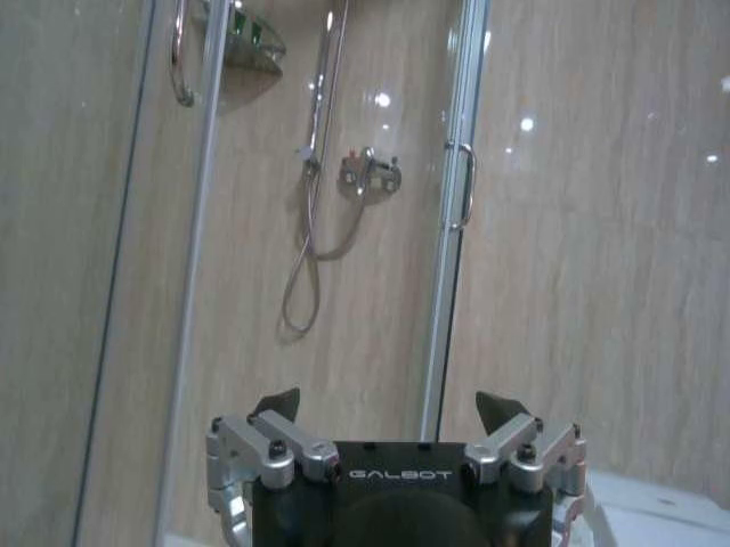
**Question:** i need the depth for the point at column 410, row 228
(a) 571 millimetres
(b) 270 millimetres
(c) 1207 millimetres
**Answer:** c

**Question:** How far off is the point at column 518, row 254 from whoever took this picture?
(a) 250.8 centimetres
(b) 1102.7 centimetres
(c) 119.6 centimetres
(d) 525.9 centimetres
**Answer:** c

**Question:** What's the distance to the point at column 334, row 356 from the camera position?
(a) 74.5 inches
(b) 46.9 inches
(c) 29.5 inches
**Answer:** b

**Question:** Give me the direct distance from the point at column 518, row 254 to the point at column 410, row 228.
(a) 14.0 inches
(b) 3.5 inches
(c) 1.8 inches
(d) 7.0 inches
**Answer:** a

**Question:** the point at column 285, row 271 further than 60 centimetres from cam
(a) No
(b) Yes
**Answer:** b

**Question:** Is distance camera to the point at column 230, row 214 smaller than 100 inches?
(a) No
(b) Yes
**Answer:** b

